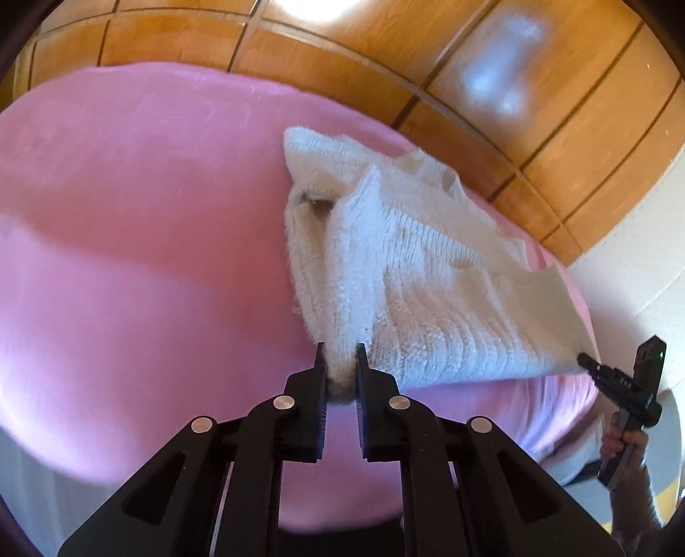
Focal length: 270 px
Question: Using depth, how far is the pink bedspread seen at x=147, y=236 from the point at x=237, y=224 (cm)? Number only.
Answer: 7

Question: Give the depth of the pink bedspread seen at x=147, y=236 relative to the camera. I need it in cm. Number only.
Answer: 14

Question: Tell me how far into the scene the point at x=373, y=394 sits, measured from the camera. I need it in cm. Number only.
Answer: 8

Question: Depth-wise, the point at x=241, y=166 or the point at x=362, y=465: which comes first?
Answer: point at x=362, y=465

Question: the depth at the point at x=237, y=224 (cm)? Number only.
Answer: 19

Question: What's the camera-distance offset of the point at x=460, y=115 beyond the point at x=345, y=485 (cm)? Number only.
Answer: 36

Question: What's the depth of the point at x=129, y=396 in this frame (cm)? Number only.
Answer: 9

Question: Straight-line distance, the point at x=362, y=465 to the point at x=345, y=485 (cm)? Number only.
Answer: 2

